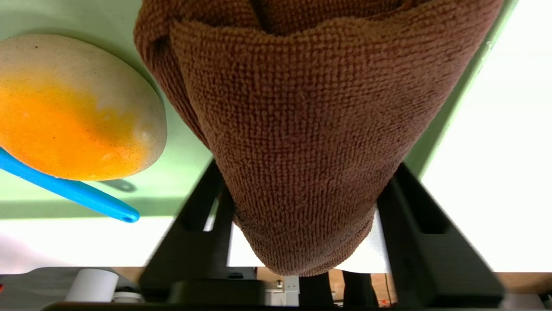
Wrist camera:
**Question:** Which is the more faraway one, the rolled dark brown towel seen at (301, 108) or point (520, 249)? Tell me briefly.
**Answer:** That would be point (520, 249).

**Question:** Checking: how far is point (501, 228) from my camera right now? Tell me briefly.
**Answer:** I'd estimate 21.6 centimeters.

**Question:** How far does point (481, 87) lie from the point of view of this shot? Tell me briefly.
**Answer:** About 11.9 centimeters.

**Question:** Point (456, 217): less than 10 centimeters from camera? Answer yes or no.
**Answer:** no

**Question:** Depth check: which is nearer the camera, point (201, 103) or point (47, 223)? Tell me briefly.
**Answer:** I'd say point (201, 103).

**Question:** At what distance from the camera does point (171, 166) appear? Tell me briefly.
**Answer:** Roughly 16.2 centimeters from the viewpoint.

